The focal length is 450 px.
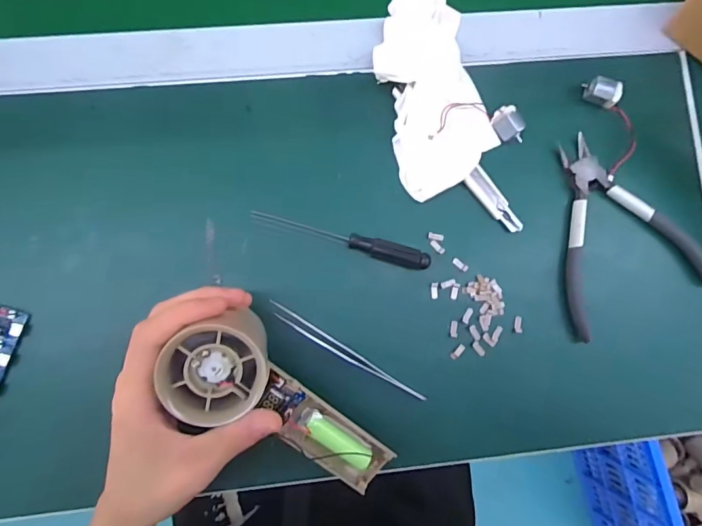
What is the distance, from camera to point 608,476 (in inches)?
35.84

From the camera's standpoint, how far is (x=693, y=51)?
0.370m

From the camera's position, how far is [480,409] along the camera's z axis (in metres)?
0.331

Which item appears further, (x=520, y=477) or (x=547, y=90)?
(x=520, y=477)

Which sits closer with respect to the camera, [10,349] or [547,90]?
[10,349]

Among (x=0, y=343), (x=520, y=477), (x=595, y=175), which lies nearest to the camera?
(x=0, y=343)

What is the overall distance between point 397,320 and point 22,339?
264 millimetres

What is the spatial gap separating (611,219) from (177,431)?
33.8 cm

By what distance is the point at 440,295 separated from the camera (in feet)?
1.114

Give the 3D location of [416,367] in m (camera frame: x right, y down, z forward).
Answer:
(0.048, 0.076, 0.331)

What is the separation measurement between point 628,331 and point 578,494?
2.790 ft

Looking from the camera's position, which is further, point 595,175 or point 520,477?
point 520,477

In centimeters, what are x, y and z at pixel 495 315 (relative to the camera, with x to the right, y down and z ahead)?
(10.8, 3.9, 34.0)

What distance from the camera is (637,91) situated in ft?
1.196

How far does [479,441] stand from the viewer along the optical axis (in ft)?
1.075

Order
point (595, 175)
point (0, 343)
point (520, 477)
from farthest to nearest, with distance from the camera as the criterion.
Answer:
point (520, 477)
point (595, 175)
point (0, 343)

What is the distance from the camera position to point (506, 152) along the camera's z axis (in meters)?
0.350

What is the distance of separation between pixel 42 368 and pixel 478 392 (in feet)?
1.038

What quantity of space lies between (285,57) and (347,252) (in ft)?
0.512

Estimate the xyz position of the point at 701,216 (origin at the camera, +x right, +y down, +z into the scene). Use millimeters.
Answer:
(282, -38, 364)

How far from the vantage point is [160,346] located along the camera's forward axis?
0.778 feet

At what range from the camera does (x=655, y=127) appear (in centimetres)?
36.5

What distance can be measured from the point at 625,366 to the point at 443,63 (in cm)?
27.0
